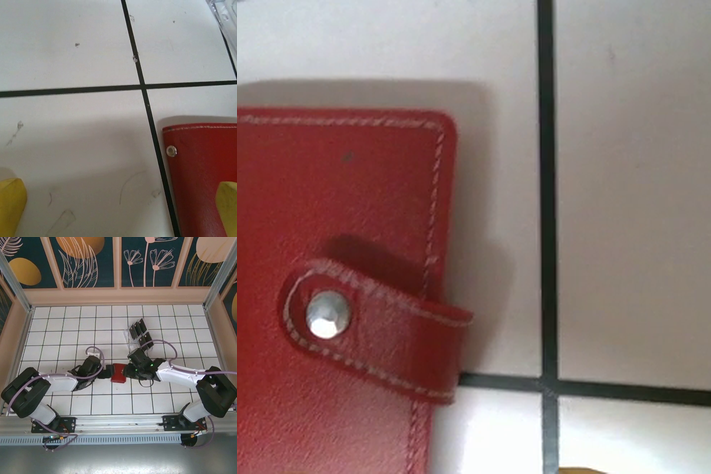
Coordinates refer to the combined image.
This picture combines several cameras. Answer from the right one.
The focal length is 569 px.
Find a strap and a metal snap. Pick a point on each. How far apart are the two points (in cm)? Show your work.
Strap: pixel (392, 339), depth ≈ 12.4 cm
Metal snap: pixel (328, 315), depth ≈ 12.8 cm
Offset in the image plane ≈ 1.6 cm
Depth offset = 12.8 - 12.4 = 0.4 cm
Distance = sqrt(offset in the image plane^2 + depth offset^2) = sqrt(1.6^2 + 0.4^2) = 1.6 cm
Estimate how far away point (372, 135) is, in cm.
12.6
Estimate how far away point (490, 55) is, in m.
0.12
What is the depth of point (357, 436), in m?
0.13
